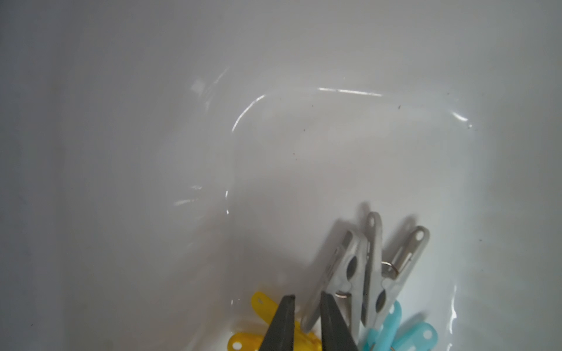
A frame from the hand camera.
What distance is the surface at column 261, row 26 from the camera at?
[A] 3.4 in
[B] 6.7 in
[A]

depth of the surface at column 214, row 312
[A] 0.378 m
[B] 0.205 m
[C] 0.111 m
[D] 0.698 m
[C]

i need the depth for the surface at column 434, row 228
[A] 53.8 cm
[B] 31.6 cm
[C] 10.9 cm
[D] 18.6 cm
[C]

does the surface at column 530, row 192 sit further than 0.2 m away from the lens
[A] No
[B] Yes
[A]

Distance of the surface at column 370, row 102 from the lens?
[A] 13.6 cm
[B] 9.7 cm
[B]

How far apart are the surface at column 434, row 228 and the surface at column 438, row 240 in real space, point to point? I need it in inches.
0.3 in

